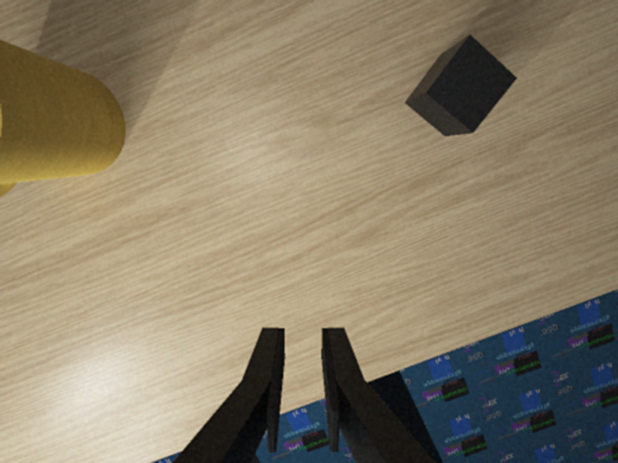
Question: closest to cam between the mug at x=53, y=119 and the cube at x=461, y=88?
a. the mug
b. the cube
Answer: a

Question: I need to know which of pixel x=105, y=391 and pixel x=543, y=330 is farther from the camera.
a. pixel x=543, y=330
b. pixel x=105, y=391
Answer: a

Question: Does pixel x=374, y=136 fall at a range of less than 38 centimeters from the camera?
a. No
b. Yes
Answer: b

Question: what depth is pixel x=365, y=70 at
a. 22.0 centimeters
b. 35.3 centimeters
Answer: a

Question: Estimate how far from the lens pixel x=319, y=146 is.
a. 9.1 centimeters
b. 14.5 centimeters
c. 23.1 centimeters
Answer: c

